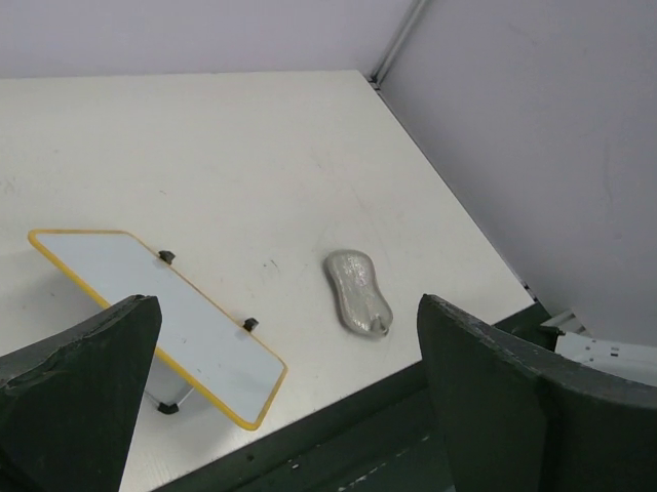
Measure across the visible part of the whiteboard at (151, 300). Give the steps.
True span ≈ 29.4 cm
Endpoints: (69, 230), (270, 401)
Span in the image = sqrt((270 - 69)^2 + (401 - 230)^2) = 264 px
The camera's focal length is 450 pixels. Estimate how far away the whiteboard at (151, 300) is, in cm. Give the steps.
Distance = focal length * true span / span in the image = 450 * 29.4 / 264 = 50.1 cm
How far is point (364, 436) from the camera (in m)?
0.591
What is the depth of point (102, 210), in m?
0.645
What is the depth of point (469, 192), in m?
0.967
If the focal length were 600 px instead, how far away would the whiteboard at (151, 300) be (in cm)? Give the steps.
Distance = focal length * true span / span in the image = 600 * 29.4 / 264 = 66.8 cm
